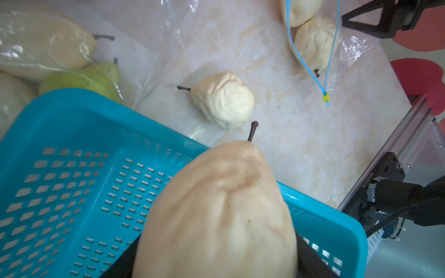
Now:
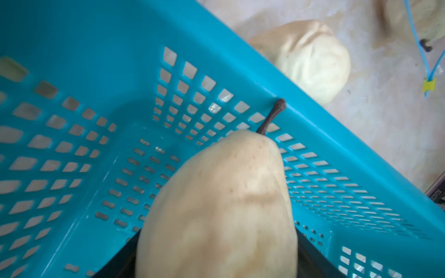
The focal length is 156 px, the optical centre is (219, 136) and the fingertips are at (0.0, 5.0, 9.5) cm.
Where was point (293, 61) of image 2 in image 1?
[215, 98]
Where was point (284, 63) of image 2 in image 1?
[210, 100]
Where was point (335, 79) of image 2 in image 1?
[242, 105]
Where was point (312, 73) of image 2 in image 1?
[227, 103]
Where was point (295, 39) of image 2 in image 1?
[215, 85]
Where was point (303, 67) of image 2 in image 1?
[221, 101]
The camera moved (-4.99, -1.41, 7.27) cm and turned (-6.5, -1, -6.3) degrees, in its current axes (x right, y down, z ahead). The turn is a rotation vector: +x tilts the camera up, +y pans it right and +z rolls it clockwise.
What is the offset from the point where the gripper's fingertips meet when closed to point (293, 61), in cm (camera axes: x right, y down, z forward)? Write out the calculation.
Same point in image 1: (215, 98)
Lens distortion: small
With the camera's turn undone = (215, 98) rotated by (6.5, 1, 6.3) degrees = (223, 79)
Disparity in x = 223 − 293 = -70 px
Pixels from centre = 223 − 219 = 4 px
Depth = (focal length × move right − pixels from centre × move ahead) ÷ disparity = (156 × (-4.99) − 4 × 7.27) ÷ (-70) = (-778.44 − 29.08) ÷ (-70) = -807.52 ÷ (-70) = 11.5 cm
Right of the camera ≈ 5.5 cm
Down from the camera ≈ -5.2 cm
From the fingertips = (right, down, depth) − fingertips = (5.5, -5.2, 11.5) − (0.0, 5.0, 9.5) = (5.5, -10.2, 2.0) cm
Would the fingertips close on that exact spot? no
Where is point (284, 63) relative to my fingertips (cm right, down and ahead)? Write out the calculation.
Same point in image 1: (210, 100)
Lens distortion: small
With the camera's turn undone = (210, 100) rotated by (6.5, 1, 6.3) degrees = (218, 80)
Disparity in x = 218 − 284 = -66 px
Pixels from centre = 218 − 219 = -1 px
Depth = (focal length × move right − pixels from centre × move ahead) ÷ disparity = (156 × (-4.99) − (-1) × 7.27) ÷ (-66) = (-778.44 − (-7.27)) ÷ (-66) = -771.17 ÷ (-66) = 11.7 cm
Right of the camera ≈ 4.9 cm
Down from the camera ≈ -5.2 cm
From the fingertips = (right, down, depth) − fingertips = (4.9, -5.2, 11.7) − (0.0, 5.0, 9.5) = (4.9, -10.2, 2.2) cm
Would the fingertips close on that exact spot? no
